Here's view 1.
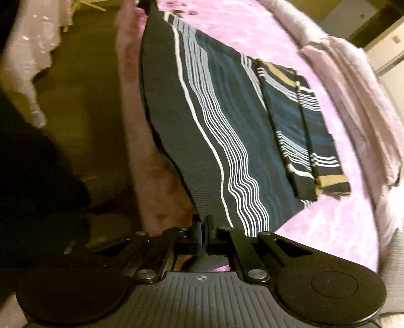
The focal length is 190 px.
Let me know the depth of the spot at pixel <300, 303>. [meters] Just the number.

0.039

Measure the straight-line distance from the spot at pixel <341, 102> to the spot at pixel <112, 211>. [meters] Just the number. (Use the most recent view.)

1.068

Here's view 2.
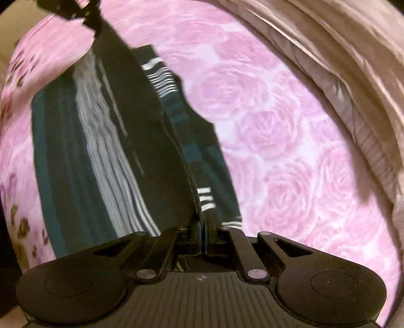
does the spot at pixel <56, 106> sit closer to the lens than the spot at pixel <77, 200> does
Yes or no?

No.

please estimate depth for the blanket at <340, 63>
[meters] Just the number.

0.240

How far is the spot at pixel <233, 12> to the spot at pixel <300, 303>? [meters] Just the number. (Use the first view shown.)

0.939

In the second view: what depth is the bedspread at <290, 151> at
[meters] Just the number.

0.323

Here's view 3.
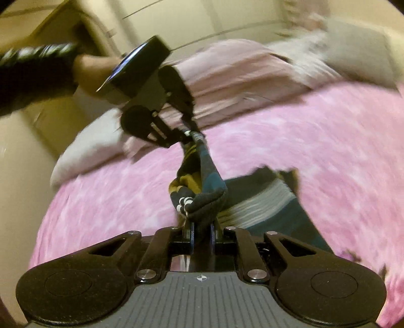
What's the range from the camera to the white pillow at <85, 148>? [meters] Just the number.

0.835

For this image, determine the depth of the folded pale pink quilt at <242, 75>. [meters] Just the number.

0.607

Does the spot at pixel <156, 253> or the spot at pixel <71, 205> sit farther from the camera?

spot at pixel <71, 205>

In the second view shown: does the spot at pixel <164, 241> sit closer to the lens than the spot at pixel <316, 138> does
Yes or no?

Yes.

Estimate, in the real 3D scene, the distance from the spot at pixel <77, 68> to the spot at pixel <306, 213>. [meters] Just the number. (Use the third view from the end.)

1.285

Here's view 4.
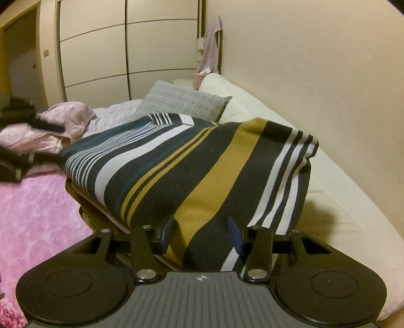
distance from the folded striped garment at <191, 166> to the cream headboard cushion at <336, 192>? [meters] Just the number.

0.264

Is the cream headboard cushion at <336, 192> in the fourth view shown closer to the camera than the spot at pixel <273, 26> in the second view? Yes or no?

Yes.

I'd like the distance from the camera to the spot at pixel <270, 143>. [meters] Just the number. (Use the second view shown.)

0.325

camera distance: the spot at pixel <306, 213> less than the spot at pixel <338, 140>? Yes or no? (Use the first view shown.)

Yes.

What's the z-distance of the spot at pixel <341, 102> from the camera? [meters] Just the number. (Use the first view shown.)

0.638

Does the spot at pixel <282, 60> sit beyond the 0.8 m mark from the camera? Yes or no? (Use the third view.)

No.

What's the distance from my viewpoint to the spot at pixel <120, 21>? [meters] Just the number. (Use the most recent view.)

1.342

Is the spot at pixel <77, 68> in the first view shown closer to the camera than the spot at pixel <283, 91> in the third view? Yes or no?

No.

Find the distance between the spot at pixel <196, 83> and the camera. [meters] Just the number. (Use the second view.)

0.352

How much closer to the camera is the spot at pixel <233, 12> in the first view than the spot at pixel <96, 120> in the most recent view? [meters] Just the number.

0.408

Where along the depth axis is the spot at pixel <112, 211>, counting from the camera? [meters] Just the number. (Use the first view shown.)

0.611

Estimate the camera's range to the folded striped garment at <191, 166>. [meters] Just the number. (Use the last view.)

0.183

